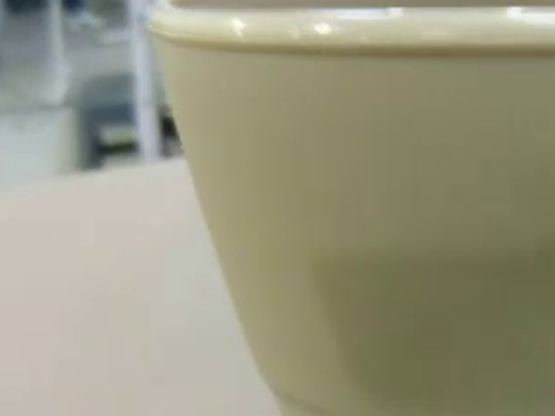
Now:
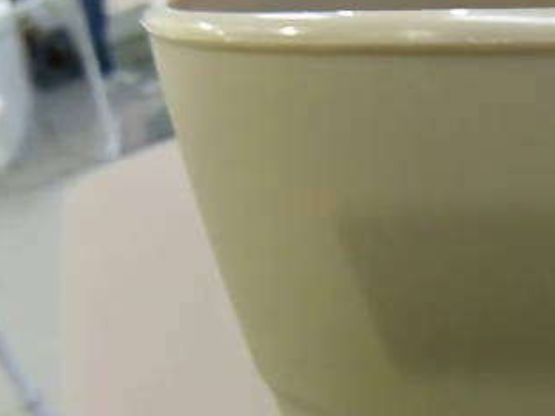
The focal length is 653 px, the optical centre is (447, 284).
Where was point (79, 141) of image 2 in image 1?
[27, 77]
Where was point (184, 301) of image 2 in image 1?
out of view
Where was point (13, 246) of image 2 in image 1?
out of view
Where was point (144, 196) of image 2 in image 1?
out of view
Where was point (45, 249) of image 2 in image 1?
out of view
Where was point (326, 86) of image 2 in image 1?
on the gripper
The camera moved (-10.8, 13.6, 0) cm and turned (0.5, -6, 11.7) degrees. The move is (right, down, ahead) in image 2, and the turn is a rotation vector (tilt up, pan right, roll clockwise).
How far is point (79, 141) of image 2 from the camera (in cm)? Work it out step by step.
Match in image 1: (27, 77)
Lens distortion: too large to triangulate
Depth: about 296.4 cm
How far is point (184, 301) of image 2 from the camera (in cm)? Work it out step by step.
Match in image 1: out of view, so can't triangulate
Depth: about 39.5 cm
